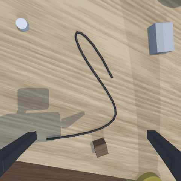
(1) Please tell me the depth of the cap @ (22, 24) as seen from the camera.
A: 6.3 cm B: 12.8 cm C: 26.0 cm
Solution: C
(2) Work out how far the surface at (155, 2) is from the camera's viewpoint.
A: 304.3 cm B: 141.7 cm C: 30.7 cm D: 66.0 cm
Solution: C
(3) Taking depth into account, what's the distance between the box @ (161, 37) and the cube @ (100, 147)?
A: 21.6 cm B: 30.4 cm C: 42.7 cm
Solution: B
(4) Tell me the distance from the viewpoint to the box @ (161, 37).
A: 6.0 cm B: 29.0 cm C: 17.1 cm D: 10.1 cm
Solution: B
